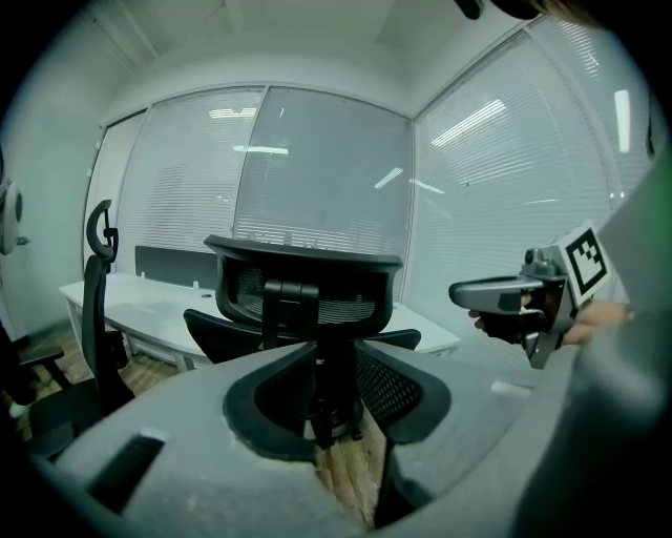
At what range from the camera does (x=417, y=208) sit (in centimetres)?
106.9

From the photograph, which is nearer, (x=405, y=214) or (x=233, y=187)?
(x=233, y=187)

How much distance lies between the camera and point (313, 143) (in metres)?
0.935

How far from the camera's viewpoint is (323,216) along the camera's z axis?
1.019m

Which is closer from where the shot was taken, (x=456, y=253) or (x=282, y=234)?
(x=456, y=253)

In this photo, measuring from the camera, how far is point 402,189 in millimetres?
1113

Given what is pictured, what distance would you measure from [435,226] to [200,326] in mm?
1171

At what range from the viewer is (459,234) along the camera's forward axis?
2.383 feet

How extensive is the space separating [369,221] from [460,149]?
0.750 meters

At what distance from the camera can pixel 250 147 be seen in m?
0.847

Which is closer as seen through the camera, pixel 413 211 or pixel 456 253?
pixel 456 253

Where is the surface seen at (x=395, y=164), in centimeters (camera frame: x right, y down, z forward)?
(46.0, -80.6, 107.6)

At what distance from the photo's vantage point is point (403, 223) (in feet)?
3.760

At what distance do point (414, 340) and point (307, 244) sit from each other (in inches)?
34.06

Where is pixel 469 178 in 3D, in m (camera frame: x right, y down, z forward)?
(0.716, -0.479, 0.636)

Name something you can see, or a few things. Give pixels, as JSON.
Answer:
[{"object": "chair", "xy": [305, 278]}]

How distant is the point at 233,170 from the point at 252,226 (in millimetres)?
413

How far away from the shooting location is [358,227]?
42.35 inches
